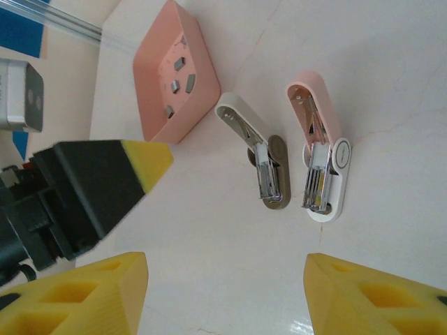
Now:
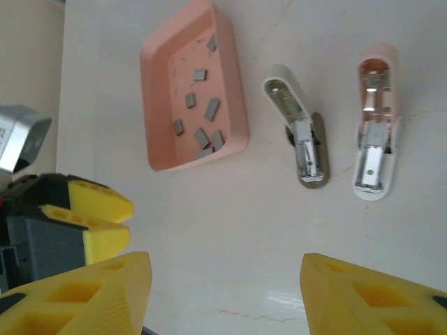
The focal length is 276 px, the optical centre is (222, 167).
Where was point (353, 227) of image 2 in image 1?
[309, 249]
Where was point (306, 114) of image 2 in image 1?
[262, 137]
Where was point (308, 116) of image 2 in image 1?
[264, 139]
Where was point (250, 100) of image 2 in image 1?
hidden
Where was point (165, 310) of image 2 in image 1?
[155, 326]
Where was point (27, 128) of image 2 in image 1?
moved
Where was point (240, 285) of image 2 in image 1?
[215, 303]
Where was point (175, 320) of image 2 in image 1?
out of view
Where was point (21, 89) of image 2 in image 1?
[60, 119]
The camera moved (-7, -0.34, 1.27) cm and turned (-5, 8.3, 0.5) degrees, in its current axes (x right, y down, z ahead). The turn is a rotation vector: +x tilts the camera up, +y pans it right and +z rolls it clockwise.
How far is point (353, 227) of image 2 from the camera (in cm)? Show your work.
Match in image 1: (309, 249)
Lens distortion: small
Without the rotation = (309, 249) rotated by (5, -8.3, -0.5) degrees = (266, 221)
Disparity in x = 266 − 353 = -87 px
Pixels from centre = 266 − 222 = 44 px
Depth = (focal length × move right − pixels from centre × move ahead) / disparity = (276 × (-7) − 44 × 1.27) / (-87) = (-1932 − 55.88) / (-87) = -1987.88 / (-87) = 22.8 cm
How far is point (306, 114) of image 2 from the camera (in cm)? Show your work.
Match in image 1: (262, 137)
Lens distortion: small
Without the rotation = (262, 137) rotated by (5, -8.3, -0.5) degrees = (222, 113)
Disparity in x = 222 − 306 = -84 px
Pixels from centre = 222 − 222 = 0 px
Depth = (focal length × move right − pixels from centre × move ahead) / disparity = (276 × (-7) − 0 × 1.27) / (-84) = (-1932 − 0) / (-84) = -1932 / (-84) = 23.0 cm
